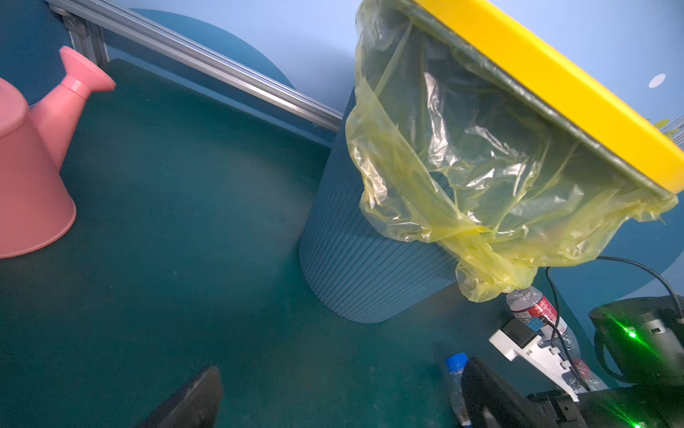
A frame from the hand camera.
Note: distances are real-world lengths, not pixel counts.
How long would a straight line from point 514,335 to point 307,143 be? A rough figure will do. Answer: 48 centimetres
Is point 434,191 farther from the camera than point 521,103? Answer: yes
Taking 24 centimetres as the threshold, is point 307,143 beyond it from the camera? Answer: yes
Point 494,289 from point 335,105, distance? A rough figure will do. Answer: 45 centimetres
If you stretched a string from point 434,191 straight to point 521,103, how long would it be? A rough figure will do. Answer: 6 centimetres
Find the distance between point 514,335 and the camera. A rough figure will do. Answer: 30 centimetres
